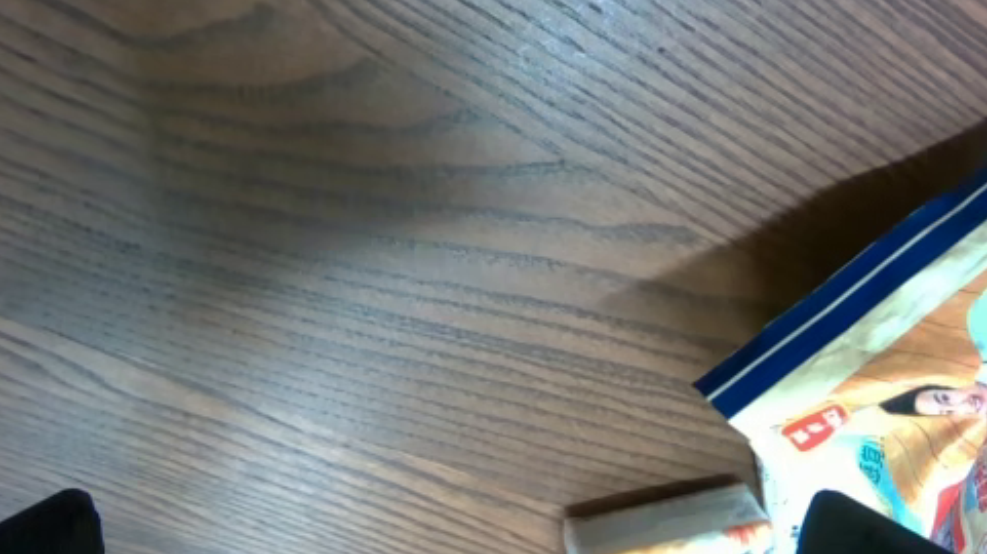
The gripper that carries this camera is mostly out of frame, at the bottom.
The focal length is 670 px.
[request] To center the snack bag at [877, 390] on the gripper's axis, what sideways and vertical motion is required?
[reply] Right 13.5 cm, down 4.3 cm
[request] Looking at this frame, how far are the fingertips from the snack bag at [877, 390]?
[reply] About 17.2 cm
